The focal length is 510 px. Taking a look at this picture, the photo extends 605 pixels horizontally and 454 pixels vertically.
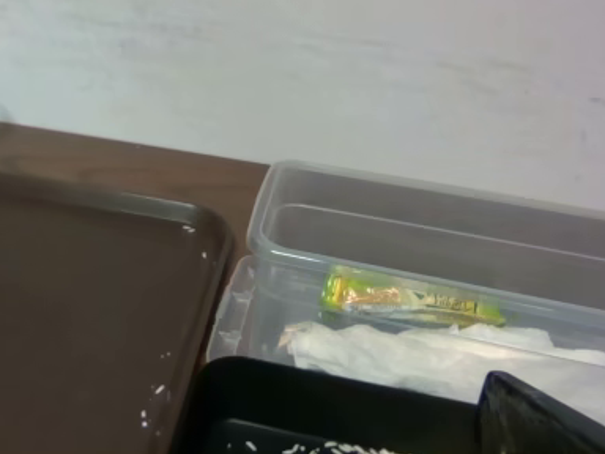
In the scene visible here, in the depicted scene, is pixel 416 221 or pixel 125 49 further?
pixel 125 49

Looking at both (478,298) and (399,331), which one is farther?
(478,298)

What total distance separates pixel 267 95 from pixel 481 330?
34.2 centimetres

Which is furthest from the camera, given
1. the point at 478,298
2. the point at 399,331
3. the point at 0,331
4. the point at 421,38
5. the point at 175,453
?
the point at 421,38

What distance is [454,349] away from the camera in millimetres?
354

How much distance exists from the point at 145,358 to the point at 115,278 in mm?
89

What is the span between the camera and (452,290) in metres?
0.397

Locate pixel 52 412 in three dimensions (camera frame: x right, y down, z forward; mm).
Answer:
(-138, 103, 265)

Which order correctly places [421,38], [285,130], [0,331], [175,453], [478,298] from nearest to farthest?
[175,453] < [0,331] < [478,298] < [421,38] < [285,130]

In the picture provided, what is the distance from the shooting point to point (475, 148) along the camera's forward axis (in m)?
0.607

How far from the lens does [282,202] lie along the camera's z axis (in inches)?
14.68

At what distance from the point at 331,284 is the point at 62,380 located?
0.646 ft

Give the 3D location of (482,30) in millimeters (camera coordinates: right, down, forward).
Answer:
(178, -198, 549)

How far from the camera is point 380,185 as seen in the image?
381mm

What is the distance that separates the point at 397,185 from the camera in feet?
1.252

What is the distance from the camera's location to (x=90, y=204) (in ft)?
1.507

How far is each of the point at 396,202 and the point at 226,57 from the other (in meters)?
0.288

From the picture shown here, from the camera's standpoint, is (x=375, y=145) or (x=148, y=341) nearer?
(x=148, y=341)

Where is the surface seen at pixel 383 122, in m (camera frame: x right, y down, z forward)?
(0.088, -0.117, 0.595)

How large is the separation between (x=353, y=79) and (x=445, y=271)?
10.34 inches

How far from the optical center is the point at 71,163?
1.756 ft

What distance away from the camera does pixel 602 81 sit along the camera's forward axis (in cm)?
57.1

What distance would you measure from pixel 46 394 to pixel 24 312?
7.7 cm
